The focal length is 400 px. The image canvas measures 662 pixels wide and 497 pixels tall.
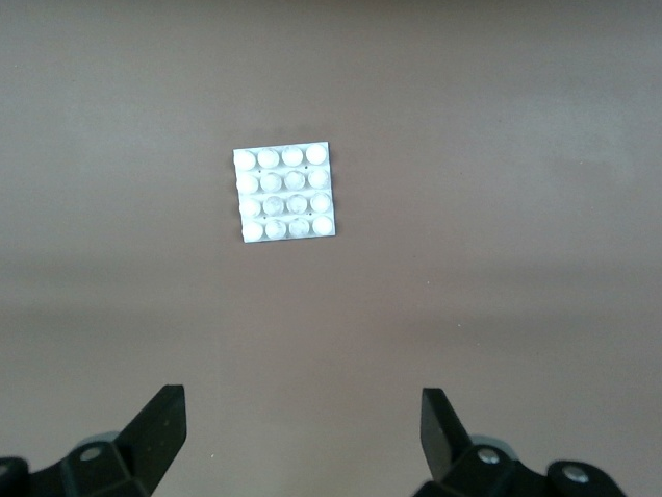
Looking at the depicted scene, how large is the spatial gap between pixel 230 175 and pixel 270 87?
0.129 m

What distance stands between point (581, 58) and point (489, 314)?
0.363 meters

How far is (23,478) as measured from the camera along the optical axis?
10.5cm

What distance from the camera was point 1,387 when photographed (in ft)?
1.980

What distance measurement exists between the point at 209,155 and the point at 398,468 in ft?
1.786

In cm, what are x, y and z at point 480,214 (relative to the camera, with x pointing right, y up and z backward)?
(20.7, 4.8, -55.7)

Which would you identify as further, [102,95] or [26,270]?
[26,270]

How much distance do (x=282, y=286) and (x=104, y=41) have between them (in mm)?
401

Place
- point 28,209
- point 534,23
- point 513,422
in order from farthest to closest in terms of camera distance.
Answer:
point 513,422 > point 28,209 > point 534,23

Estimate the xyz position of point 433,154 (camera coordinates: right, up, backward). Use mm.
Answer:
(139, 127, -545)

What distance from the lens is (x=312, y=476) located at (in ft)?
2.046

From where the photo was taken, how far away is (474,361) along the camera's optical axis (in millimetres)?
591

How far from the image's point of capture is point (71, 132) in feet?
1.788

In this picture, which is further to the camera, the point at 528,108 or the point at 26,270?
the point at 26,270

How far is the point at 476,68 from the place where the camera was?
20.75 inches

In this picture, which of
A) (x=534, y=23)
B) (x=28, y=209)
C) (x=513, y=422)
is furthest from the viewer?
(x=513, y=422)

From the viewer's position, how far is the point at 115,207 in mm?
561

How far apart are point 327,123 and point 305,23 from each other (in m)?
0.129

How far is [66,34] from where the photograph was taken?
0.525 metres

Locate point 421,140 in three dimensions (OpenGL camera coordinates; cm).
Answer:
(12.1, 14.6, -54.3)

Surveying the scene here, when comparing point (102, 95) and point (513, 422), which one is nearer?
point (102, 95)

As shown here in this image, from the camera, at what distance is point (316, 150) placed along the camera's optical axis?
539 millimetres

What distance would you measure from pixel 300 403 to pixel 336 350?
101 mm
